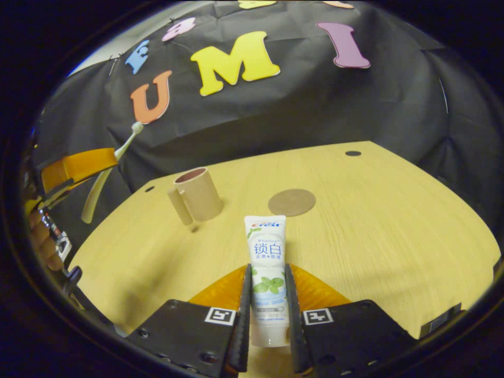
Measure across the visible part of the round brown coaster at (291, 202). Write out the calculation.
Physical size ≈ 9.1 cm
Edge pixels: (269, 208), (315, 196)
Size in pixels = √((315 − 269)² + (208 − 196)²) = 48 px
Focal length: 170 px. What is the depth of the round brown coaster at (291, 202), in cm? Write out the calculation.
Distance = focal length × physical size ÷ size in pixels = 170 × 9.1 ÷ 48 = 32.2 cm
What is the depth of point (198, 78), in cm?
51.1
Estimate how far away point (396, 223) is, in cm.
20.4
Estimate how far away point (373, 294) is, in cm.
12.4
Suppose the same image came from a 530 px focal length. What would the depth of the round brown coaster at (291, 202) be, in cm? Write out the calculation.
Distance = focal length × physical size ÷ size in pixels = 530 × 9.1 ÷ 48 = 100.5 cm
